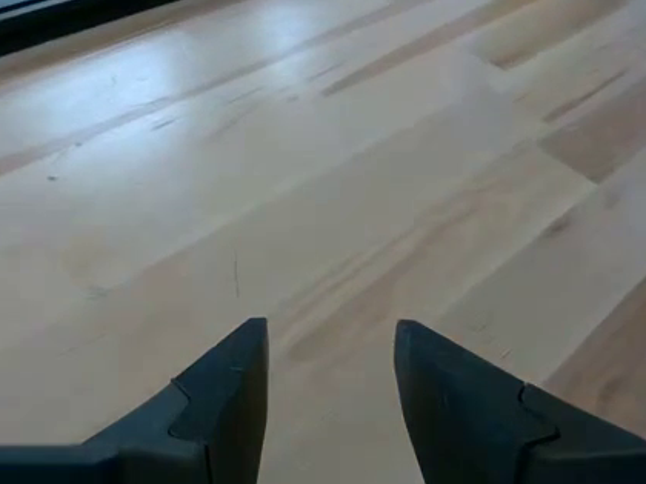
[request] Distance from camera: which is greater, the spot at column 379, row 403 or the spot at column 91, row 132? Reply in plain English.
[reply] Out of the spot at column 379, row 403 and the spot at column 91, row 132, the one further from the camera is the spot at column 91, row 132.
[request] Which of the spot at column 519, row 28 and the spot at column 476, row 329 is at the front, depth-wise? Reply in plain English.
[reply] Of the spot at column 519, row 28 and the spot at column 476, row 329, the one in front from the camera's view is the spot at column 476, row 329.
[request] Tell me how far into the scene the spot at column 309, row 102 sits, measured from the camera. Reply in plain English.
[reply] Looking through the camera, the spot at column 309, row 102 is about 28.1 centimetres away.
